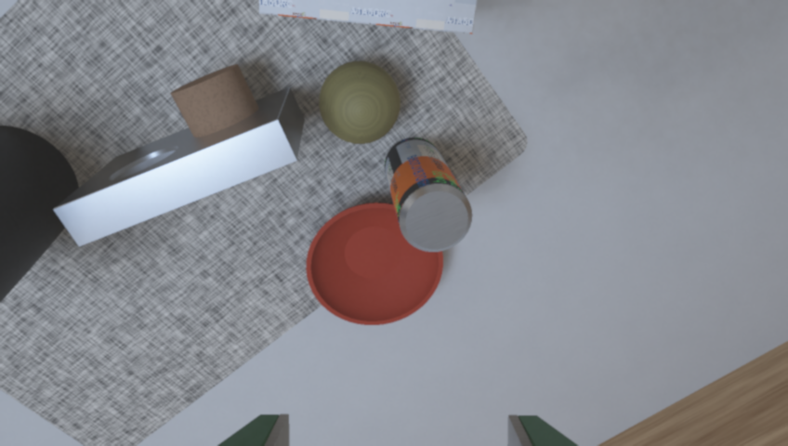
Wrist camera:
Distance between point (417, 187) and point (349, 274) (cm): 18.5
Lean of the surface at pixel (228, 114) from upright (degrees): 68
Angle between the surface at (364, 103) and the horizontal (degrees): 11
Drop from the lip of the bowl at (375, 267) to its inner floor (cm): 3.0
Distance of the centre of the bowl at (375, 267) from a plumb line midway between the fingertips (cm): 14.6
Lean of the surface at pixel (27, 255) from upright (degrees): 3
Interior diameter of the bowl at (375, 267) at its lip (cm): 11.9
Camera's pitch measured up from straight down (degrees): 24
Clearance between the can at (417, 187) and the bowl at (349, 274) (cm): 0.6
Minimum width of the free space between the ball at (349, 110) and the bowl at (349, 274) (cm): 5.6
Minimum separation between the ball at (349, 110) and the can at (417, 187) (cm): 2.1
